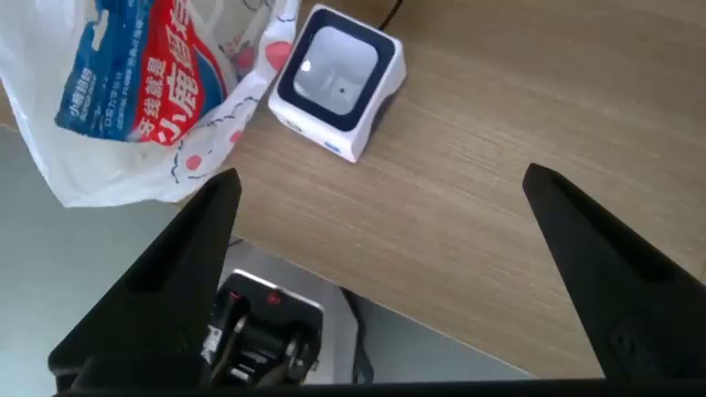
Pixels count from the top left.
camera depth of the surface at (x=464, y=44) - 35.9 cm
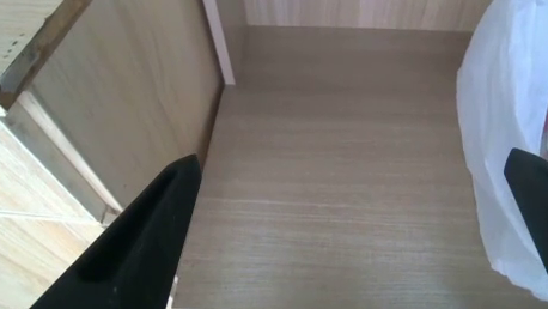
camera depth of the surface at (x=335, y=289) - 39.8 cm
